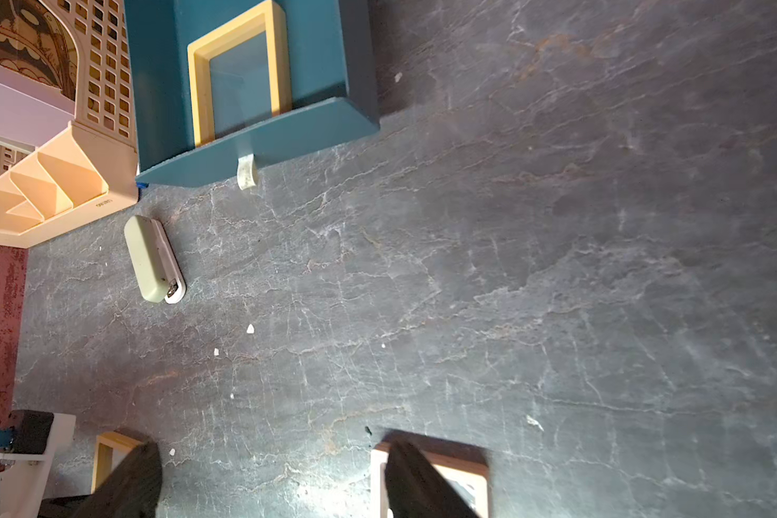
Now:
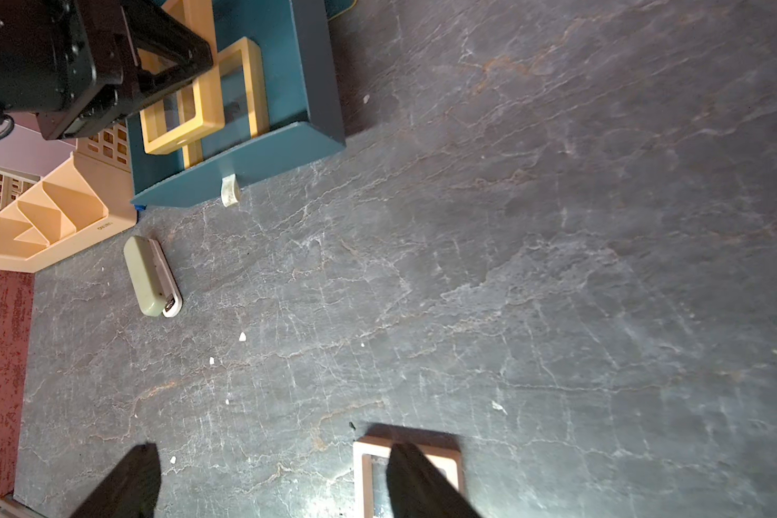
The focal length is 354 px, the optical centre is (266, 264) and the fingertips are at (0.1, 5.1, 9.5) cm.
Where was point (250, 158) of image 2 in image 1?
[272, 137]
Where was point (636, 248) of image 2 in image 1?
[705, 259]
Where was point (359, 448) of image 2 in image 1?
[377, 456]
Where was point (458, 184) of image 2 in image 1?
[500, 177]
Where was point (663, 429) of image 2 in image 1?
[723, 458]
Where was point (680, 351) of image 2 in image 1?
[750, 376]
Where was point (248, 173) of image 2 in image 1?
[268, 153]
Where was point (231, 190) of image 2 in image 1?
[249, 171]
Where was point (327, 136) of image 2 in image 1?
[363, 115]
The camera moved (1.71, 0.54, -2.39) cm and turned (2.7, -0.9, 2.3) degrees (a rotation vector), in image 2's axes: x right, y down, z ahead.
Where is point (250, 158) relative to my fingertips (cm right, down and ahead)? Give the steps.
Same point in image 1: (272, 137)
Lens distortion: small
Corrected for the turn = (272, 137) rotated by (-2.7, 0.9, -2.3) degrees = (273, 155)
Disparity in x = 273 - 250 = 23 px
Pixels from centre = 273 - 266 = 7 px
Depth = (focal length * move right - pixels from centre * move ahead) / disparity = (354 * 1.71 - 7 * (-2.39)) / 23 = (605.34 - (-16.73)) / 23 = 622.07 / 23 = 27.0 cm
Right of the camera ≈ -1.2 cm
Down from the camera ≈ -7.5 cm
From the fingertips = (right, down, depth) - fingertips = (-1.2, -7.5, 27.0) - (0.1, 5.1, 9.5) = (-1.3, -12.6, 17.5) cm
Would closing now pinch that exact spot? no
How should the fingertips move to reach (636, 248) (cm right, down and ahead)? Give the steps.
Same point in image 1: (705, 259)
Lens distortion: small
Corrected for the turn = (705, 259) rotated by (-2.7, 0.9, -2.3) degrees = (719, 258)
Disparity in x = 719 - 636 = 83 px
Pixels from centre = 719 - 266 = 453 px
Depth = (focal length * move right - pixels from centre * move ahead) / disparity = (354 * 1.71 - 453 * (-2.39)) / 83 = (605.34 - (-1082.67)) / 83 = 1688.01 / 83 = 20.3 cm
Right of the camera ≈ 21.4 cm
Down from the camera ≈ -0.8 cm
From the fingertips = (right, down, depth) - fingertips = (21.4, -0.8, 20.3) - (0.1, 5.1, 9.5) = (21.3, -5.9, 10.8) cm
Would closing now pinch that exact spot? no
